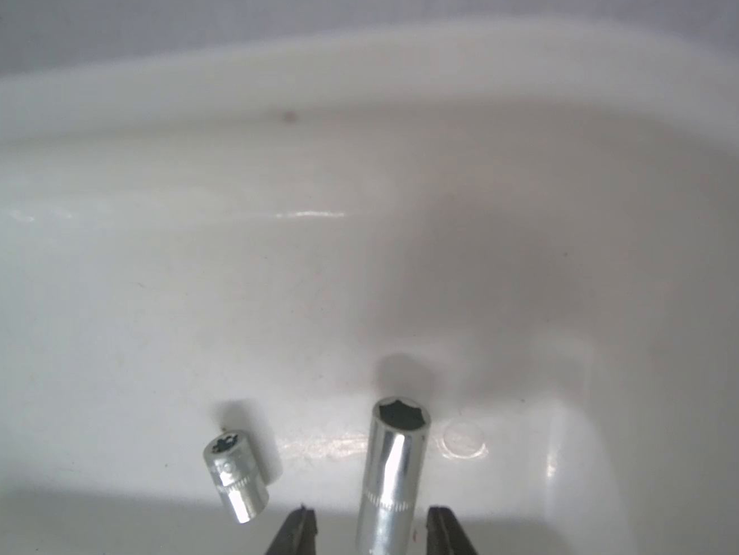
If this photo were rotated a quarter turn counterclockwise, would the short socket at (235,478) end up above or below the long socket at (390,486)?
[a] above
[b] below
[b] below
To push the long socket at (390,486) toward the short socket at (235,478), should I put my hand on the right or left side of the long socket at (390,486), as seen from the camera?
[a] left
[b] right
[b] right
